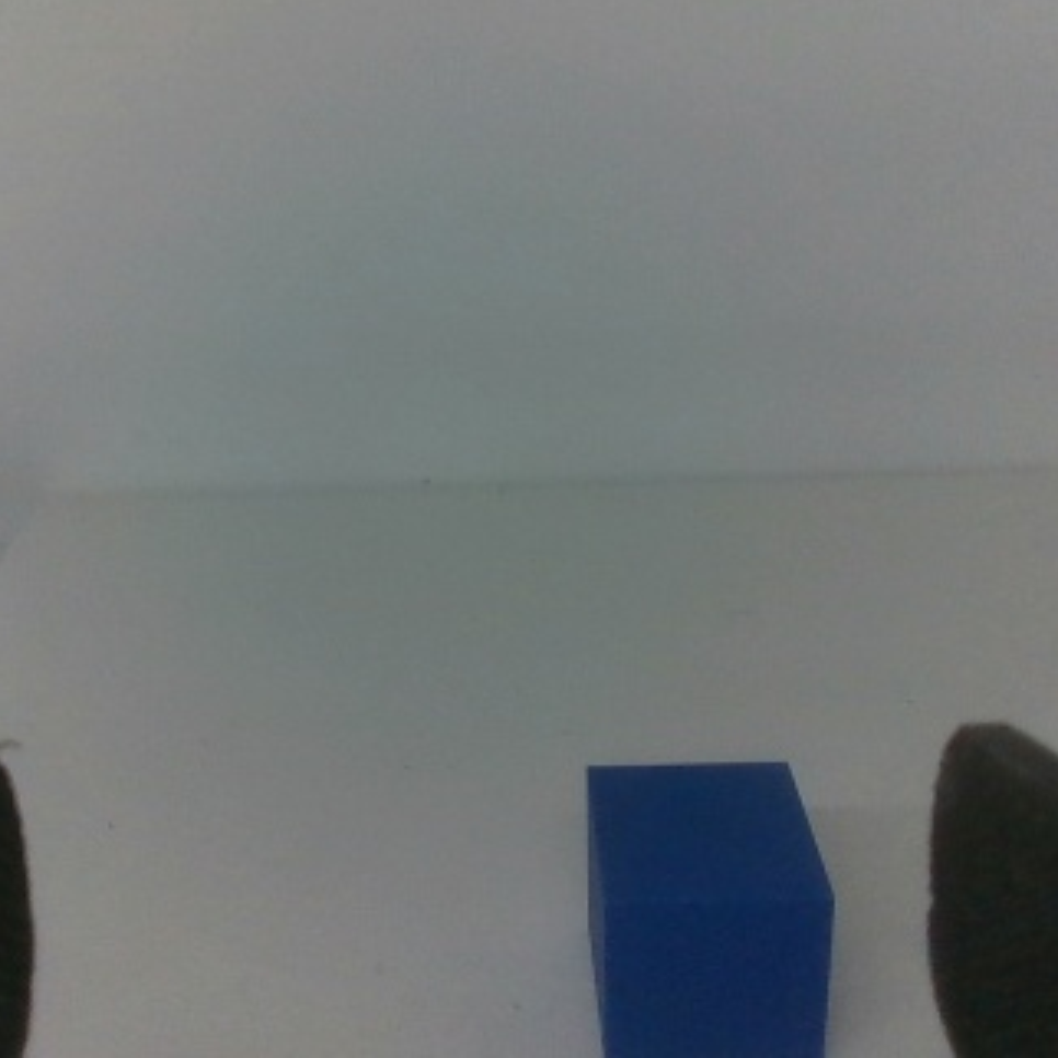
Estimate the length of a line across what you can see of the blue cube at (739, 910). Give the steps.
Actual size ~ 5.0 cm
Endpoints: (593, 910), (832, 910)
Size in the image = 832 - 593 = 239 px
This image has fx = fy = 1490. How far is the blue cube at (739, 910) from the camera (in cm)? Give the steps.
Distance = focal length * actual size / size in the image = 1490 * 5.0 / 239 = 31.2 cm
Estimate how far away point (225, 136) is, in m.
0.590
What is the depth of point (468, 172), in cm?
59.2
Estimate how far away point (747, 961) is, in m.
0.323
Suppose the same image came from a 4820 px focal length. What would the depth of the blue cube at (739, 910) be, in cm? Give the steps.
Distance = focal length * actual size / size in the image = 4820 * 5.0 / 239 = 100.8 cm
